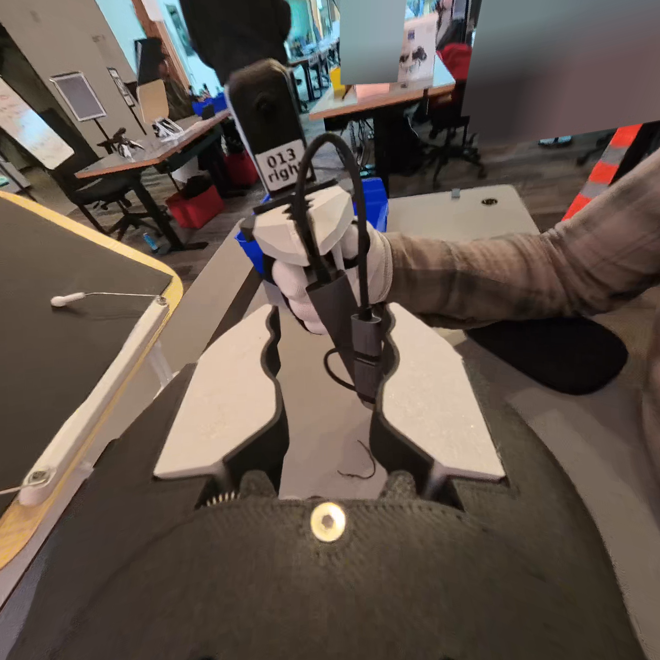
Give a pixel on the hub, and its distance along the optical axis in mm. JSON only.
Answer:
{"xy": [330, 303], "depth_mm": 138}

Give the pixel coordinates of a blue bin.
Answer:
(373,203)

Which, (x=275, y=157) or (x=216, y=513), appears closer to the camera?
(x=216, y=513)

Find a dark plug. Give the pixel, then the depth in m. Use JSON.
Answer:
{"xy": [365, 336], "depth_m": 0.138}

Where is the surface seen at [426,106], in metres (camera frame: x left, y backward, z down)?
(-0.508, -1.459, -1.180)

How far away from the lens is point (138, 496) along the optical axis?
0.184ft

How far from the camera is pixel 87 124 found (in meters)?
4.741

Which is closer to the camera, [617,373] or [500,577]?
[500,577]

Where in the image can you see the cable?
(362, 227)

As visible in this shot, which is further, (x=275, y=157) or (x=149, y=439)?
(x=275, y=157)

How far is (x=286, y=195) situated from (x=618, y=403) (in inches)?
16.80

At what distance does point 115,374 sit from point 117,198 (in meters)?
3.087

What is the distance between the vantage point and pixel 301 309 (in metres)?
0.223

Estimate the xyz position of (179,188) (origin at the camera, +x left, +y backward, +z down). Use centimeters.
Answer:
(182.5, -336.0, -172.1)

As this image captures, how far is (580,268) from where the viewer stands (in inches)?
12.74

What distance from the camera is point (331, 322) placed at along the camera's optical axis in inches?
5.59

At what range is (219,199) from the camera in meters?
2.814

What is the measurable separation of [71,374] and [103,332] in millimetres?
50

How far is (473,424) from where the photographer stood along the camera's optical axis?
0.070 m

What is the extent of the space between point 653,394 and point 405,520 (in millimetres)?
373

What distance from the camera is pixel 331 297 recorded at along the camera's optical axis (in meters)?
0.137
